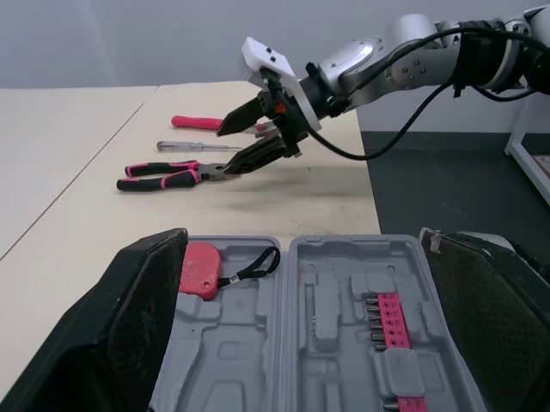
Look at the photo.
Let me know the depth of the spot at (76, 190).
44.1 cm.

What's the depth of the spot at (351, 124) in this frame?
50.8 cm.

dist the spot at (382, 58) to the spot at (131, 109)?
49.7 cm.

distance camera the spot at (388, 307)
25.8 cm.

camera to the spot at (382, 58) distance pls
30.3 cm.

How far off is the spot at (351, 124) from the spot at (76, 190)?
39.5 cm.

How far does the spot at (131, 109) lie from the point of view of this shot?
63.4 cm.

How much distance separates the camera from the spot at (119, 315)?
6.0 cm.

